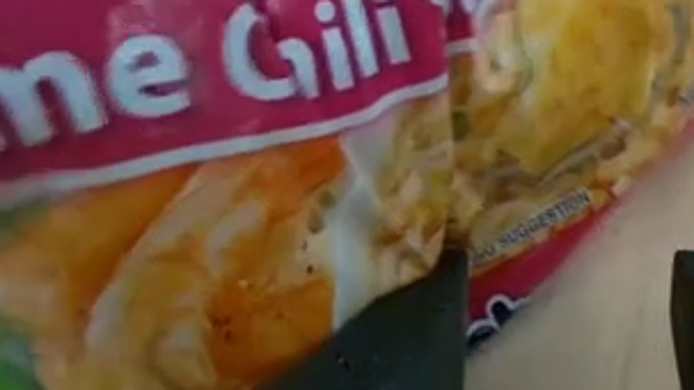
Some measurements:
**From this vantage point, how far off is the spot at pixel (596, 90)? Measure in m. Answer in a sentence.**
From the viewpoint of this photo, the spot at pixel (596, 90) is 0.105 meters away.

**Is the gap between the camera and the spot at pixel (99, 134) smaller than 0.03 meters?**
no

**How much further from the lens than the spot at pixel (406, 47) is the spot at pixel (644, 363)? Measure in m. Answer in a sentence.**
Behind the spot at pixel (406, 47), at a greater camera distance, sits the spot at pixel (644, 363), by 0.031 meters.

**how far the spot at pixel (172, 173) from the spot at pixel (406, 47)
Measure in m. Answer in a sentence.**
The actual distance between the spot at pixel (172, 173) and the spot at pixel (406, 47) is close to 0.029 meters.

